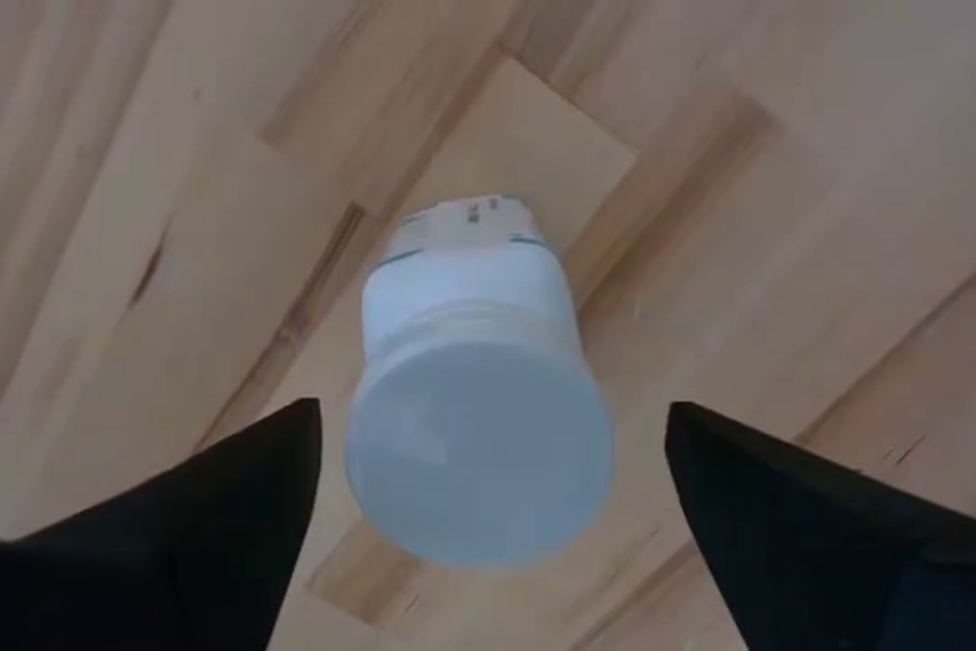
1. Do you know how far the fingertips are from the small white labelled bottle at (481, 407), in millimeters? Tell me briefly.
The small white labelled bottle at (481, 407) lies roughly 27 mm from the fingertips.
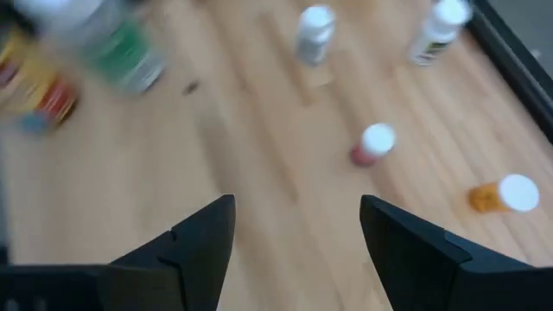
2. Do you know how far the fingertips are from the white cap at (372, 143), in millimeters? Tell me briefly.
The white cap at (372, 143) lies roughly 268 mm from the fingertips.
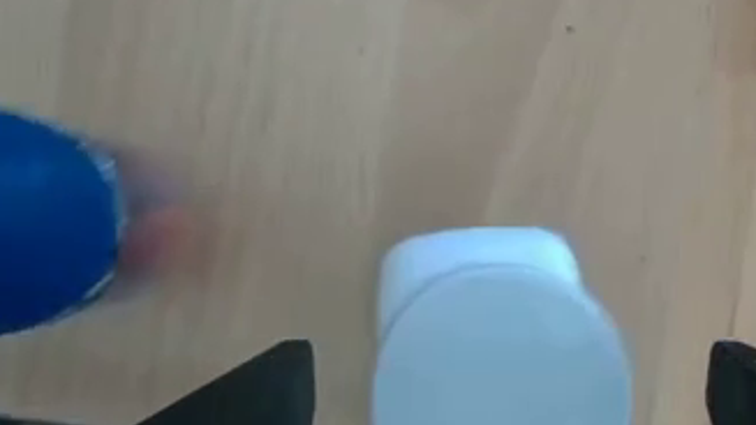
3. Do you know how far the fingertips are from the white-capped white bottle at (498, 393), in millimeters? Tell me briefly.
The white-capped white bottle at (498, 393) lies roughly 5 mm from the fingertips.
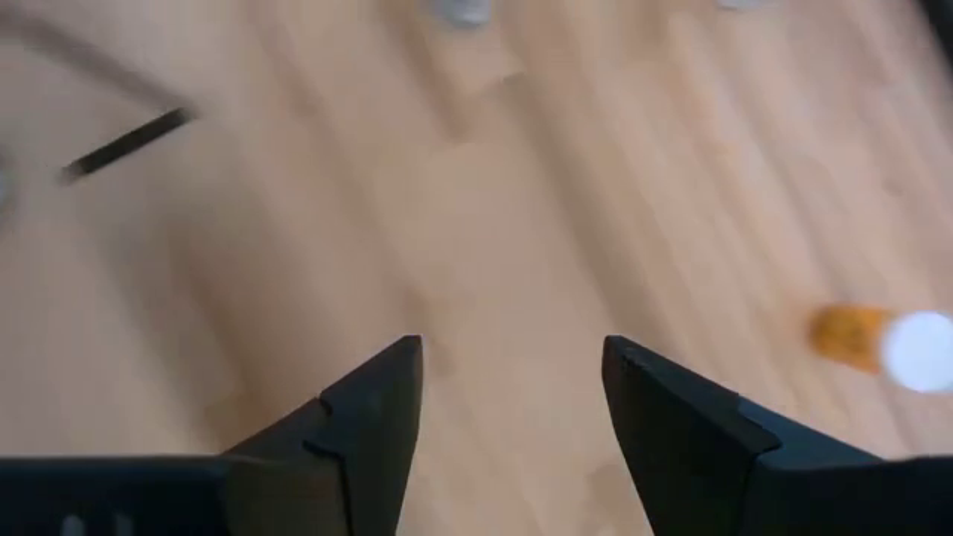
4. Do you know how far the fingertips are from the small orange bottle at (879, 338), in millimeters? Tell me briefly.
The small orange bottle at (879, 338) lies roughly 275 mm from the fingertips.
